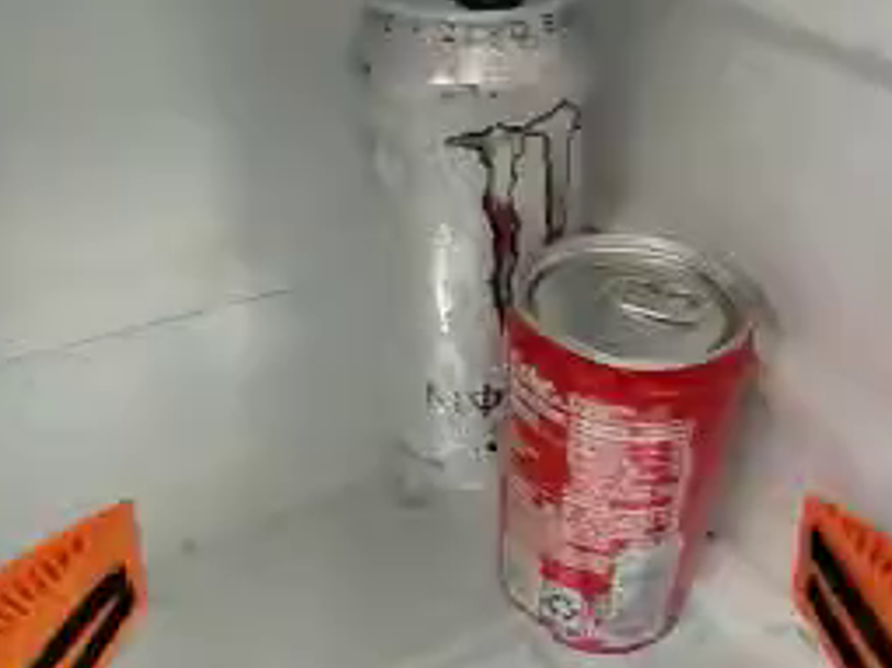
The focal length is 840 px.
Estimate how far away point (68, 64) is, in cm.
31.1
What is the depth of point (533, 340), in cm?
18.1
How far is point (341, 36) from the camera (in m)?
0.349
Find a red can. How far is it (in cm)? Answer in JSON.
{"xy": [631, 334], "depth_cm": 18.3}
